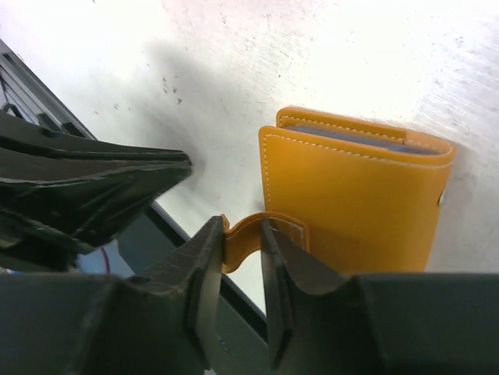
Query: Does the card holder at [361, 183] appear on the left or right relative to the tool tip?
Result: The side of the gripper that the card holder at [361, 183] is on is the right.
